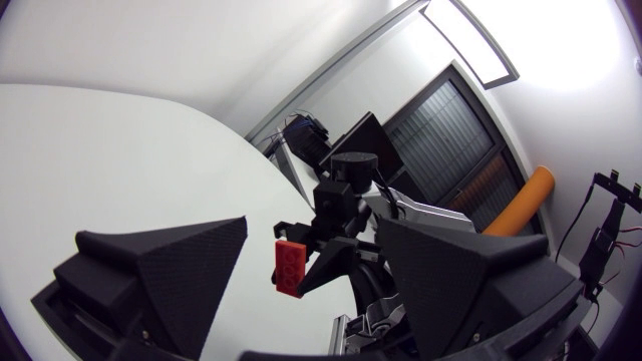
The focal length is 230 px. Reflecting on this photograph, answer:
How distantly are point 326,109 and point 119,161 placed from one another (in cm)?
201.6

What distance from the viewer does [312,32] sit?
0.975m

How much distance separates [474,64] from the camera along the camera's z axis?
0.878m

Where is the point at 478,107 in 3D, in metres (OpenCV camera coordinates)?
(2.026, -0.664, 2.133)

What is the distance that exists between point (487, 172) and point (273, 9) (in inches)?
116.22

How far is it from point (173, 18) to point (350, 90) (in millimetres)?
1918

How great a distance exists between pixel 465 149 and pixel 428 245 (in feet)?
9.472

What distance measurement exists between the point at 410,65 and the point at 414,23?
0.510 m

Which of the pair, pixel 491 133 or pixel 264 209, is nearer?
pixel 264 209

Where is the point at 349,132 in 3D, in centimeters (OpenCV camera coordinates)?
(22.5, -17.3, 128.8)

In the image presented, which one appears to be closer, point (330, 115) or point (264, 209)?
point (264, 209)

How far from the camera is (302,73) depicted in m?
1.322

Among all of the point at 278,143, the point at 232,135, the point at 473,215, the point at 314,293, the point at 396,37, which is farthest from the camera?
the point at 473,215

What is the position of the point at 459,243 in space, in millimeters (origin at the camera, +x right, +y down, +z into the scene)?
(45, 24, 54)

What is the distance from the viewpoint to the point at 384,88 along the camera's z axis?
210.1 cm

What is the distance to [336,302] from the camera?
2.018ft

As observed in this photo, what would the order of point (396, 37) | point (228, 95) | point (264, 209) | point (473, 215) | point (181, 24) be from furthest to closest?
1. point (473, 215)
2. point (396, 37)
3. point (228, 95)
4. point (264, 209)
5. point (181, 24)

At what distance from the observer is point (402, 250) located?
86 mm

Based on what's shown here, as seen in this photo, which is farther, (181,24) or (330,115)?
(330,115)

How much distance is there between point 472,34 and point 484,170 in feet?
7.308

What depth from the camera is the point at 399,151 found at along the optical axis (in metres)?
2.430

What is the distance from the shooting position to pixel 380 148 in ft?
4.753

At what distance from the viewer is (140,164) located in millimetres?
389
